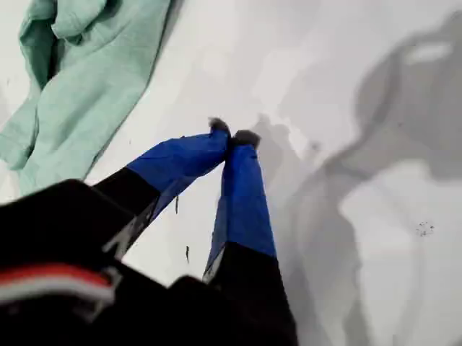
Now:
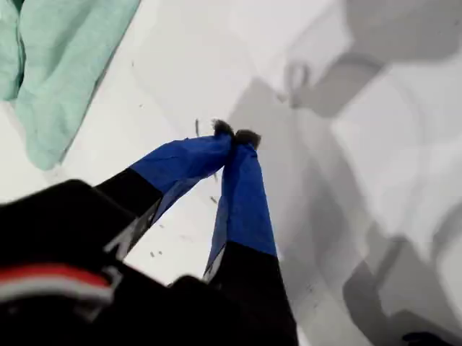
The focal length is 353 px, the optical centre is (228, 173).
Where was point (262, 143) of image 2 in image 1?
hidden
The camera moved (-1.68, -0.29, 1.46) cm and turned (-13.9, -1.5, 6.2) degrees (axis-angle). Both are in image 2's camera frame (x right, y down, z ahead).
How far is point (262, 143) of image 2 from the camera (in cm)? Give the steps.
In image 1: hidden, so can't triangulate
Depth ≈ 17.6 cm
